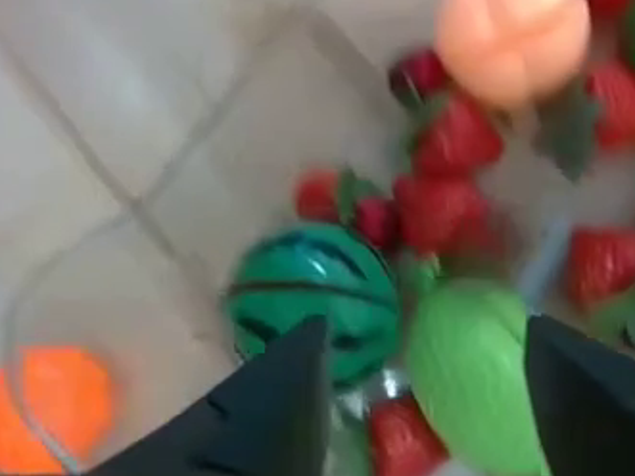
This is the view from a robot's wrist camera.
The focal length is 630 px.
- Counting the plain lime-green fruit @ [470, 317] and the toy watermelon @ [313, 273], how many lie further left in the image than the toy watermelon: none or one?
- none
- Pushing the plain lime-green fruit @ [470, 317] from its left side in the image, would it travel toward the edge or the middle of the photo?
- the edge
